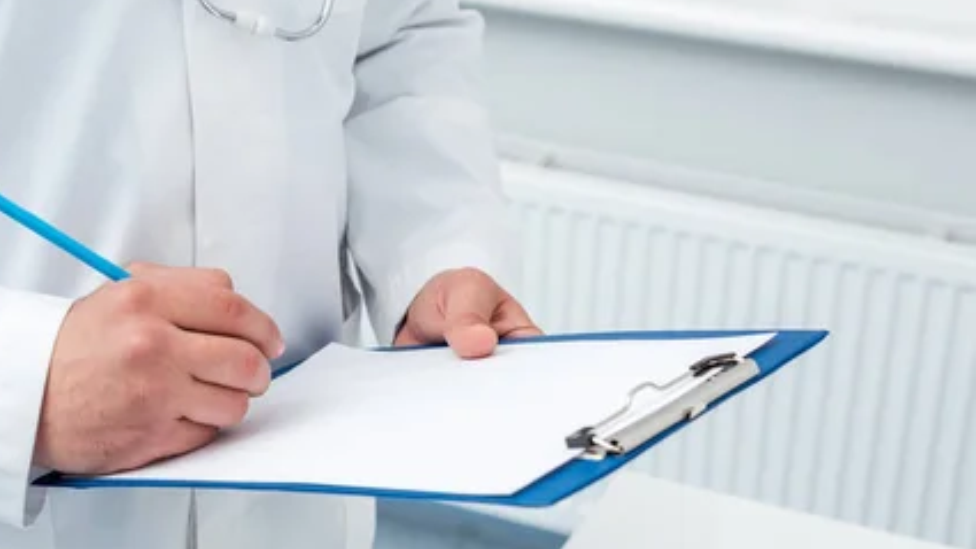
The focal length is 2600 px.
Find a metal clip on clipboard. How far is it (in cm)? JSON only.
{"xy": [662, 407], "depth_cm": 115.0}
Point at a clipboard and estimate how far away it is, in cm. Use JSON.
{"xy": [582, 439], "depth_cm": 112.5}
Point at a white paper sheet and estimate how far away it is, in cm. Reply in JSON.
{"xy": [435, 416], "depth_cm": 120.7}
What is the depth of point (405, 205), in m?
1.46
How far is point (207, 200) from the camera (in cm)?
129.7
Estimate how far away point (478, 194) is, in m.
1.48
